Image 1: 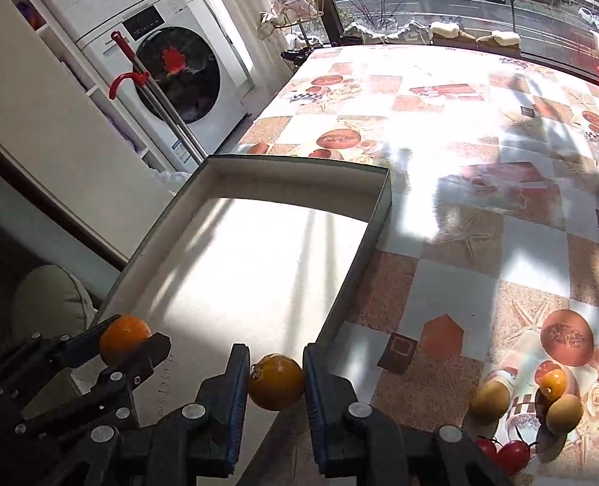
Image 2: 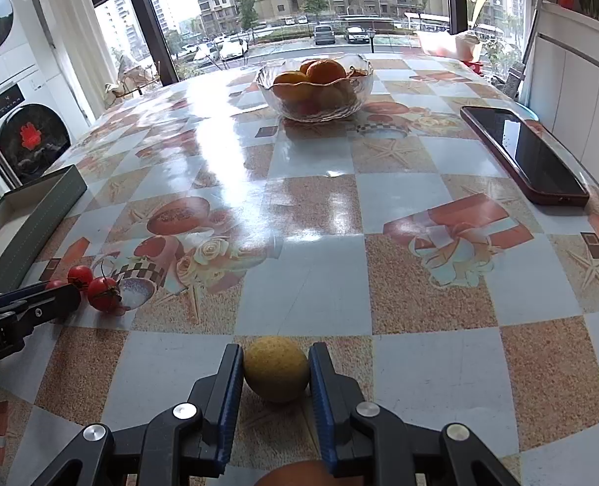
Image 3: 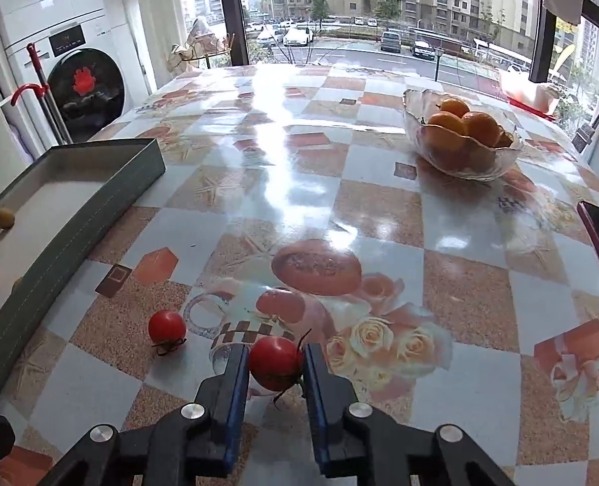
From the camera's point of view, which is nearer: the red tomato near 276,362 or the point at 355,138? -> Between the red tomato near 276,362 and the point at 355,138, the one that comes first in depth is the red tomato near 276,362.
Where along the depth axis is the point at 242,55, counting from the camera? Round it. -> From where the picture was taken, the point at 242,55 is about 152 centimetres away.
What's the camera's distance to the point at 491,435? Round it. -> Looking through the camera, the point at 491,435 is about 10 centimetres away.
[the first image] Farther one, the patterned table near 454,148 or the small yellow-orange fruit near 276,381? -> Of the patterned table near 454,148 and the small yellow-orange fruit near 276,381, the more distant from the viewpoint is the patterned table.
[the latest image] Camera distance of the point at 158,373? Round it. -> The picture puts the point at 158,373 at a depth of 13 centimetres.
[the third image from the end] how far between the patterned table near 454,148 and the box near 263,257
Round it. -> Measured point to point, the patterned table near 454,148 and the box near 263,257 are 22 centimetres apart.
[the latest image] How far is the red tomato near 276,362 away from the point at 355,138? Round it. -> The red tomato near 276,362 and the point at 355,138 are 25 centimetres apart.
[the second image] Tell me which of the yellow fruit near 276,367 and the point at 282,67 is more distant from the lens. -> Ranking the yellow fruit near 276,367 and the point at 282,67 by depth, the farther comes out as the point at 282,67.
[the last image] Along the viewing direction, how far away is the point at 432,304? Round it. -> The point at 432,304 sits 16 centimetres from the camera.
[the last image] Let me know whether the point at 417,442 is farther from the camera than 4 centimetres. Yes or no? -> yes
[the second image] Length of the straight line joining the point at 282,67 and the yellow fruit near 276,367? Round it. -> Going straight from the point at 282,67 to the yellow fruit near 276,367 covers 34 centimetres.
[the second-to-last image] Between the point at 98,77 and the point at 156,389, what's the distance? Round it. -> Between the point at 98,77 and the point at 156,389, the distance is 187 centimetres.
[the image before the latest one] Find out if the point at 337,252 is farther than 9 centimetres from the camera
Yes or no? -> yes
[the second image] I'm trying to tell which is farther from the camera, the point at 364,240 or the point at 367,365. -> Of the point at 364,240 and the point at 367,365, the more remote from the camera is the point at 364,240.
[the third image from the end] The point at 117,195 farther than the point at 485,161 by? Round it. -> The depth gap between the point at 485,161 and the farther point at 117,195 is 48 centimetres.
